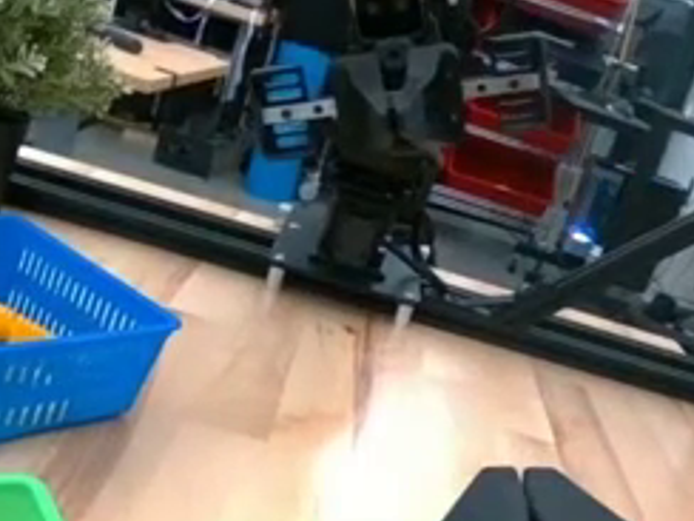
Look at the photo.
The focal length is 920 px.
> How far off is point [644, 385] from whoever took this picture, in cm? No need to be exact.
77cm
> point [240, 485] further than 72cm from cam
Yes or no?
No
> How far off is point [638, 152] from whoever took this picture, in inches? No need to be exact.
165in
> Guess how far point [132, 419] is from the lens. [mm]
485mm
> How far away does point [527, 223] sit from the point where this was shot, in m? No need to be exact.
4.74m
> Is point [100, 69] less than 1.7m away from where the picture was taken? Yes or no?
Yes
